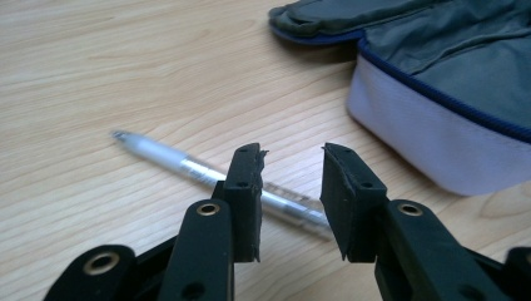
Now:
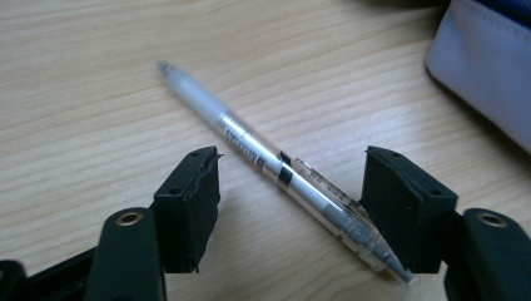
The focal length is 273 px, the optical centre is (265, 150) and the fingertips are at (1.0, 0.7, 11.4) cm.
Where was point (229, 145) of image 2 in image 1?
[194, 184]
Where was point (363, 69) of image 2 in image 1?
[299, 113]
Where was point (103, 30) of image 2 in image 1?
[74, 95]
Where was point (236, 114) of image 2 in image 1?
[196, 158]
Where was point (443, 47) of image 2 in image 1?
[356, 93]
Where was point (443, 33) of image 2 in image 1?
[355, 83]
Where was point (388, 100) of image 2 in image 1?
[320, 137]
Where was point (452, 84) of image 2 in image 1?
[365, 121]
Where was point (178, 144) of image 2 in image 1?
[147, 189]
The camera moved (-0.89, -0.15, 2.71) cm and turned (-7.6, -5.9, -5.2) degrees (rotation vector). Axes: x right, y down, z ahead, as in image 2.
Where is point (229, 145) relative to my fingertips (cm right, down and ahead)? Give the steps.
Match in image 1: (194, 184)
Lens distortion: small
Corrected for the turn = (194, 184) rotated by (7.6, 5.9, 5.2) degrees = (223, 142)
Shift in x = 223 - 229 = -6 px, too small to triangulate
Depth ≈ 12.6 cm
Right of the camera = (x - centre x) * depth / focal length = (229 - 265) * 12.6 / 273 = -1.7 cm
Down from the camera = (y - centre y) * depth / focal length = (145 - 150) * 12.6 / 273 = -0.2 cm
Offset = (right, down, depth) - fingertips = (-1.7, -0.2, 12.6) - (1.0, 0.7, 11.4) = (-2.7, -0.9, 1.2) cm
If I closed now, would that point be between the fingertips? maybe
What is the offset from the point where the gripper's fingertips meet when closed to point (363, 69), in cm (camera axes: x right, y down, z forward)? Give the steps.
Match in image 1: (299, 113)
Lens distortion: small
Corrected for the turn = (299, 113) rotated by (7.6, 5.9, 5.2) degrees = (334, 79)
Shift in x = 334 - 363 = -29 px
Pixels from centre = 334 - 265 = 69 px
Depth = (focal length * move right - pixels from centre * move ahead) / shift = (273 * (-0.89) - 69 * 2.71) / (-29) = (-242.97 - 186.99) / (-29) = -429.96 / (-29) = 14.8 cm
Right of the camera = (x - centre x) * depth / focal length = (363 - 265) * 14.8 / 273 = 5.3 cm
Down from the camera = (y - centre y) * depth / focal length = (69 - 150) * 14.8 / 273 = -4.4 cm
Offset = (right, down, depth) - fingertips = (5.3, -4.4, 14.8) - (1.0, 0.7, 11.4) = (4.3, -5.1, 3.4) cm
If I closed now, would that point be between the fingertips? no
